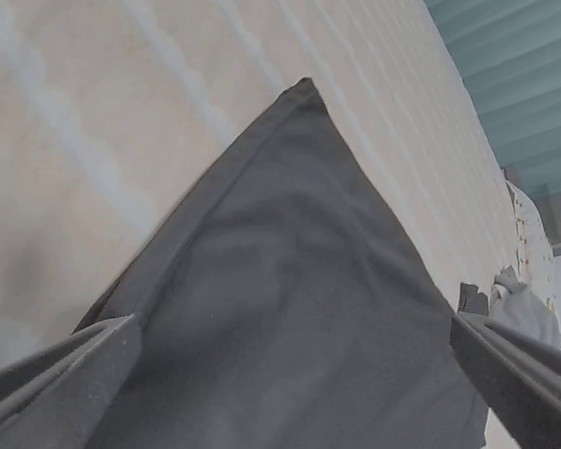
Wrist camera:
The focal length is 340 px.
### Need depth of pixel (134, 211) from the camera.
0.153 metres

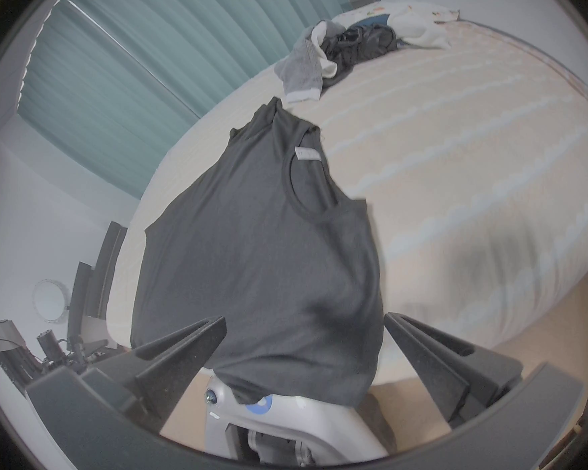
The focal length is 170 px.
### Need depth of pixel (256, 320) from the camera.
0.169 metres

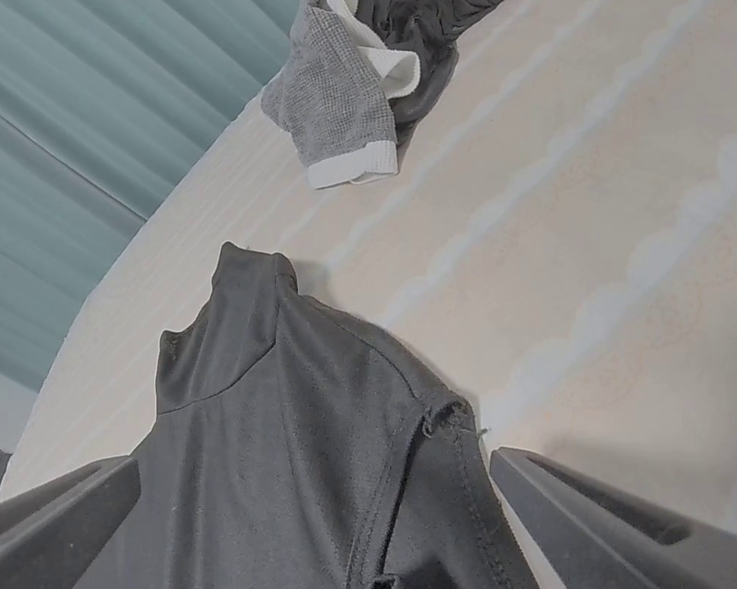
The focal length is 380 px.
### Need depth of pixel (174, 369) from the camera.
0.304 metres

